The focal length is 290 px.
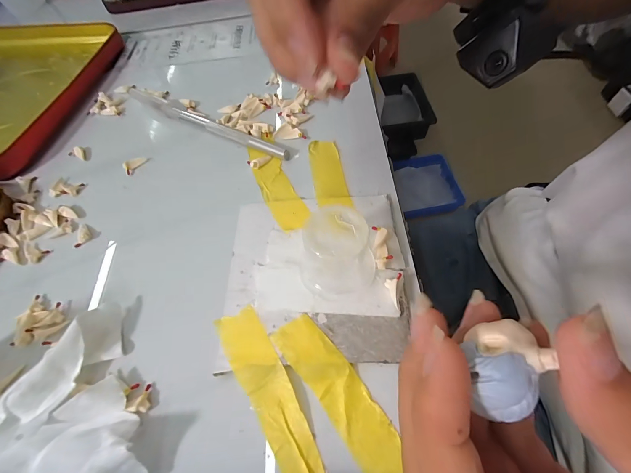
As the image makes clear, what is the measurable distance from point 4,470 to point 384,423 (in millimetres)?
156

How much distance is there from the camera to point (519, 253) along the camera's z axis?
272mm

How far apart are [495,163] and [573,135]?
0.17 meters

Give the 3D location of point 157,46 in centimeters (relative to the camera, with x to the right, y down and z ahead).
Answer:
(-15.8, -19.0, 29.3)

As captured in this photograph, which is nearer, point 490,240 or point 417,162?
point 490,240

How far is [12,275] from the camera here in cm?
17.3

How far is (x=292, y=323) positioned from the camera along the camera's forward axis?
0.14 m

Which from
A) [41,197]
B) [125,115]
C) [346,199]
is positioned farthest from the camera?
[125,115]

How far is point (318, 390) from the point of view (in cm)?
12.7

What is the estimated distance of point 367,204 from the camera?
0.17 metres

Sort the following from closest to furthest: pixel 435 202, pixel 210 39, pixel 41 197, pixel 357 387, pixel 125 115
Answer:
1. pixel 357 387
2. pixel 41 197
3. pixel 125 115
4. pixel 210 39
5. pixel 435 202

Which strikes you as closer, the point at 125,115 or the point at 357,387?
the point at 357,387

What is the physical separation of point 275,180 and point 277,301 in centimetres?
8.4

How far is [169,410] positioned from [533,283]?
0.921 ft

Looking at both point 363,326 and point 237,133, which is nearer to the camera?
point 363,326

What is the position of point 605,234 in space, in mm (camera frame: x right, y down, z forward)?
(193, -2, 195)

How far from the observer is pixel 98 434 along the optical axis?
0.395 ft

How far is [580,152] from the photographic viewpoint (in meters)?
0.51

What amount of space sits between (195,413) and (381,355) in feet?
0.28

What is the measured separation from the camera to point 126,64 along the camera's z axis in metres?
0.28

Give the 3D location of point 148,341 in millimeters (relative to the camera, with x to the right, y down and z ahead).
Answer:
(-84, 53, 147)

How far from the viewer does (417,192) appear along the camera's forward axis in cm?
106.3

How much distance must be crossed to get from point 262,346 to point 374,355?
5.1 centimetres
